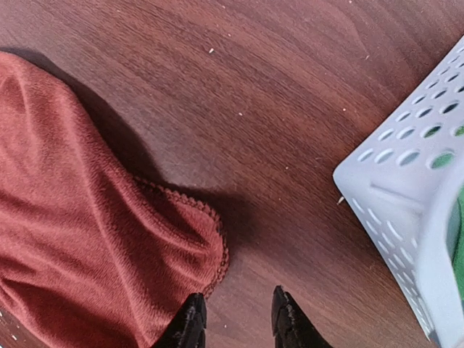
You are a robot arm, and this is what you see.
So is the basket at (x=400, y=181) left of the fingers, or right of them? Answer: Right.
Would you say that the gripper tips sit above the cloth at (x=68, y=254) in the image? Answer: No.
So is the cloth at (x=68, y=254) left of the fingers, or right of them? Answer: Left.
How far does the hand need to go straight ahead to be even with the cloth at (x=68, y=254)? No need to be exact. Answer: Around 4 cm.
